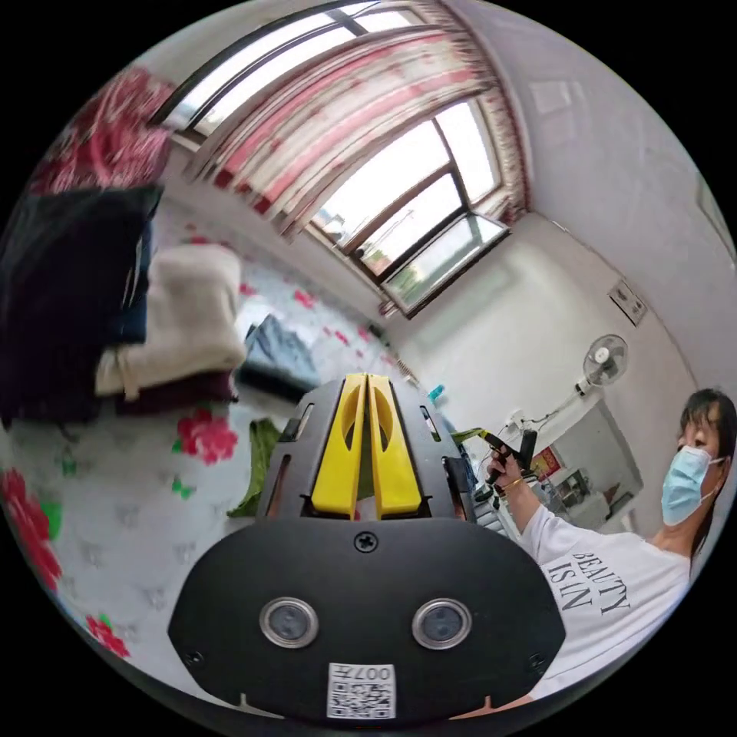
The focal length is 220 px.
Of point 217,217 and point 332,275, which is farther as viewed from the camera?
point 332,275

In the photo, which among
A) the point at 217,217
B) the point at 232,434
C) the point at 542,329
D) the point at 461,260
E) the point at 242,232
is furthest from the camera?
the point at 461,260

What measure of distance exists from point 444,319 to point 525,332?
2.856 feet

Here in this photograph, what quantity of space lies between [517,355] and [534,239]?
143.6 cm

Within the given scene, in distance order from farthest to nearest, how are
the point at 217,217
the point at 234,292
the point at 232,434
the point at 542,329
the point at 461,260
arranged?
the point at 461,260
the point at 542,329
the point at 217,217
the point at 232,434
the point at 234,292

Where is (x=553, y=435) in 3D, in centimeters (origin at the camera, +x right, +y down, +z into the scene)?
(163.2, 54.4, 145.4)

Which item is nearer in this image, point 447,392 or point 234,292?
point 234,292

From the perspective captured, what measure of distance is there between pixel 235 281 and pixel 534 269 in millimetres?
2603

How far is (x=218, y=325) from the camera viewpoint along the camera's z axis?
0.32 meters

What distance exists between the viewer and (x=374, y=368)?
1.62m

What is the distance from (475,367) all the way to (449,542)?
7.232 ft

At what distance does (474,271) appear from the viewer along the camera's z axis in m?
2.11

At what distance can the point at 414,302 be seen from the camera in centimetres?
208.1

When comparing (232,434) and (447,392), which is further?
(447,392)

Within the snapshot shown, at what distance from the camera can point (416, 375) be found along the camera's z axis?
2353mm

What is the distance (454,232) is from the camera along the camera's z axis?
2.04 metres

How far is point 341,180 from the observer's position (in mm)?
1094

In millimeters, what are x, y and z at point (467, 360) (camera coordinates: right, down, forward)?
(989, -141, 2051)

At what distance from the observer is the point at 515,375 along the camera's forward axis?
1.75 m

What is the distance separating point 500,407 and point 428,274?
1549mm

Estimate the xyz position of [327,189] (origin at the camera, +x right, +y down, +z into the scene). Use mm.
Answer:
(-285, -1238, 1119)

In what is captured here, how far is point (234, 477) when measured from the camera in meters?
0.39

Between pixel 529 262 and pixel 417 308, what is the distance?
1.40 metres
